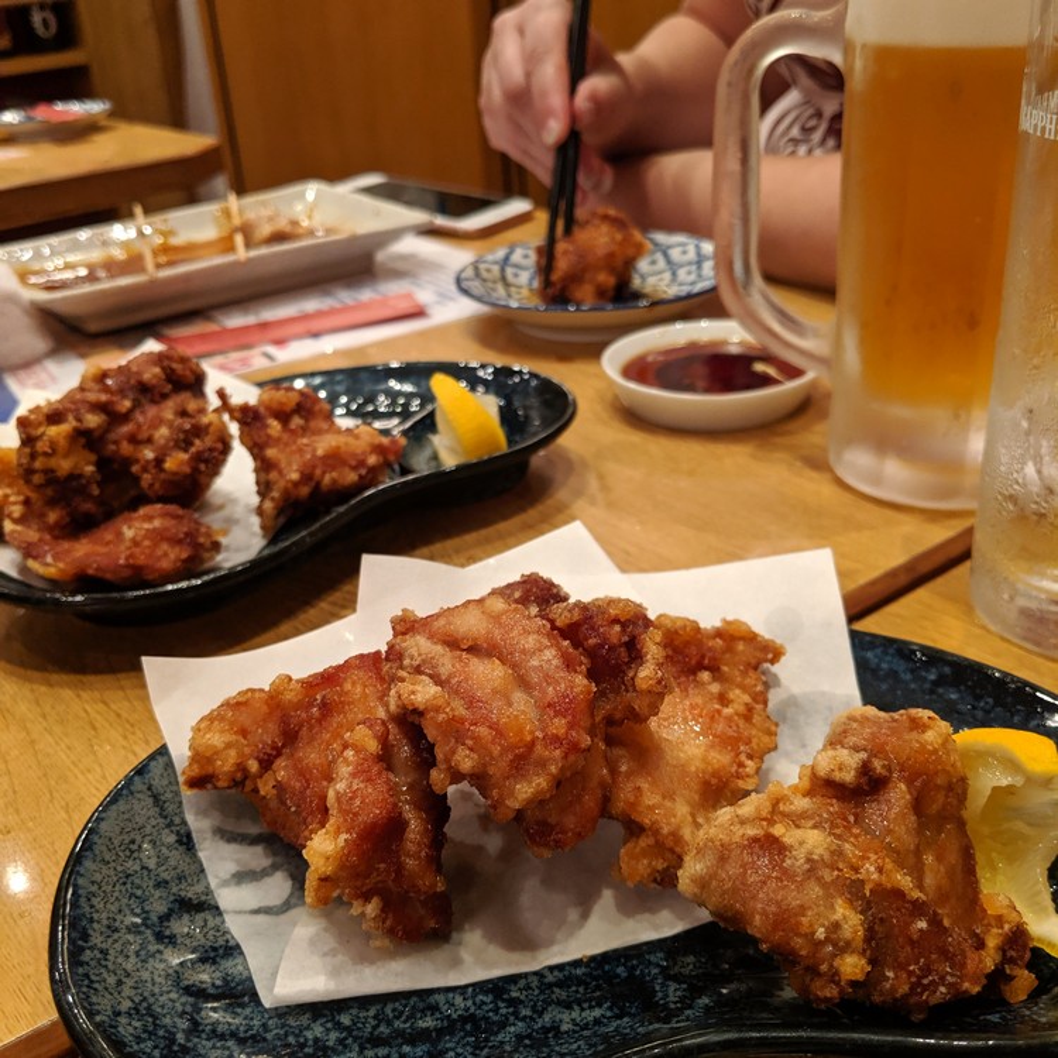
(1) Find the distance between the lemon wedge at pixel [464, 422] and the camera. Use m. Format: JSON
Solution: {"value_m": 0.576}
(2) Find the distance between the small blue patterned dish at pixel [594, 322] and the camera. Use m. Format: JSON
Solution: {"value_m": 0.715}
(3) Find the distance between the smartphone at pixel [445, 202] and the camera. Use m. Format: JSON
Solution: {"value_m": 0.974}
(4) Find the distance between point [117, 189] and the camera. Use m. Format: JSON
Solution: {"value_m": 1.279}
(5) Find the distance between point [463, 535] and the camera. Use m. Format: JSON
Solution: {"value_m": 0.574}
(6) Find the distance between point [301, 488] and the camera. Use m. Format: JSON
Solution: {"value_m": 0.545}
